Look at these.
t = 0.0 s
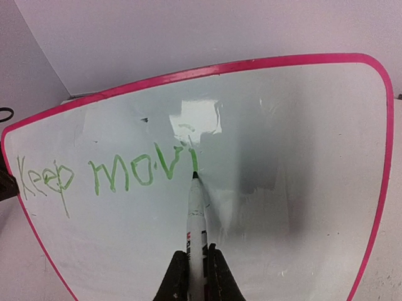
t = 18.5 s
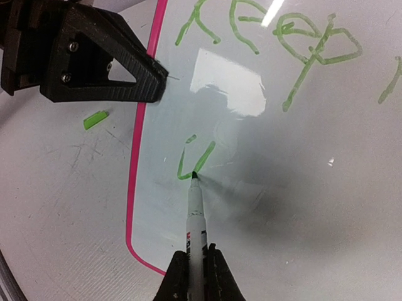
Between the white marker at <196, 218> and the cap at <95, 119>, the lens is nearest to the white marker.
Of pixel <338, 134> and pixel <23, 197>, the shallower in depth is pixel <338, 134>.
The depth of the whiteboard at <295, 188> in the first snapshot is 13.4 cm.
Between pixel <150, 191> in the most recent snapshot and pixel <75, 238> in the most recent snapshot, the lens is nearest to pixel <150, 191> in the most recent snapshot.
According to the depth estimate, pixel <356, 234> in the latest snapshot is 10.8 cm from the camera.
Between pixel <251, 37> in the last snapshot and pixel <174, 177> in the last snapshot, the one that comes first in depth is pixel <251, 37> in the last snapshot.
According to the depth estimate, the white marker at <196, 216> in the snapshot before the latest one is 11.0 cm from the camera.
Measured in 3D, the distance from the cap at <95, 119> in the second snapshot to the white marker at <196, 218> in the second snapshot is 27.4 cm.
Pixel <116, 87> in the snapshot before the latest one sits 13.2 cm from the camera.
